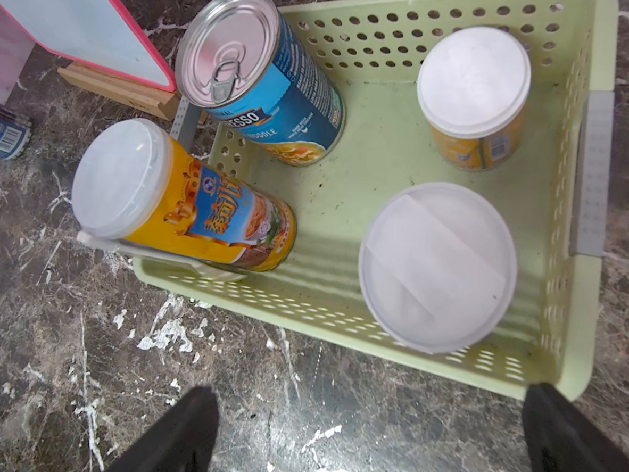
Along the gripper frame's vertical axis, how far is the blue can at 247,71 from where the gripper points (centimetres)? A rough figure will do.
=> up 6
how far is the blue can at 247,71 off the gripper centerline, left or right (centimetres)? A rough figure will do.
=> left 8
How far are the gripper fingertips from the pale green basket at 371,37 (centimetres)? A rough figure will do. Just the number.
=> 25
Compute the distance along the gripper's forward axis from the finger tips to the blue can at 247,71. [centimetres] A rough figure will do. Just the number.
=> 18
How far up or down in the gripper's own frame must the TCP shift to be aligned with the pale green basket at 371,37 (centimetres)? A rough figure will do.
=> up 7
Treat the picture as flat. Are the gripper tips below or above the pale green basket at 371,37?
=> below
